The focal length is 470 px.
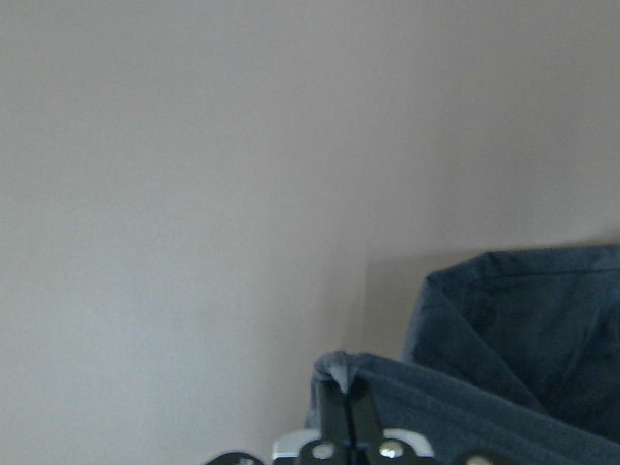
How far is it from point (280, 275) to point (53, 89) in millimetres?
184

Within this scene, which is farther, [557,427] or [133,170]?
[133,170]

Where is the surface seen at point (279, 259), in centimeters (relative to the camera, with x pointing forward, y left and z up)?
(30.5, 1.9, -1.7)

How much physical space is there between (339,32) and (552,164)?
163 millimetres

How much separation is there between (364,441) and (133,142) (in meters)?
0.247

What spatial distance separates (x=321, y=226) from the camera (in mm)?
305

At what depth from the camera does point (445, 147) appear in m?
0.308

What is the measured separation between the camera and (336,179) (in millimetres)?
305

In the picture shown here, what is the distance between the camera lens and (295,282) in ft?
1.004

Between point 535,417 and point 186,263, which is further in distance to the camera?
point 186,263

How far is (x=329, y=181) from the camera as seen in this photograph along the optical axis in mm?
305

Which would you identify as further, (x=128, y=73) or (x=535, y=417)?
(x=128, y=73)

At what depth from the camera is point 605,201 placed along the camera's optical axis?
314 mm

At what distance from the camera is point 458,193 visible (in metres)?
0.308

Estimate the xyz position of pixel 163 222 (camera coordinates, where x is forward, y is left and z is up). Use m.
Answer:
(0.302, 0.093, 0.006)

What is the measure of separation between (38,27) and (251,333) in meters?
0.235

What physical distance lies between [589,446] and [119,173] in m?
0.279

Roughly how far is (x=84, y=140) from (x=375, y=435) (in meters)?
0.263

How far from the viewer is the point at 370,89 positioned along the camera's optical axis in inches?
11.99

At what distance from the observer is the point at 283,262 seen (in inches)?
12.03

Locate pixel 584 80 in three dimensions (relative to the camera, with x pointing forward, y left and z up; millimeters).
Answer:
(312, -180, 100)
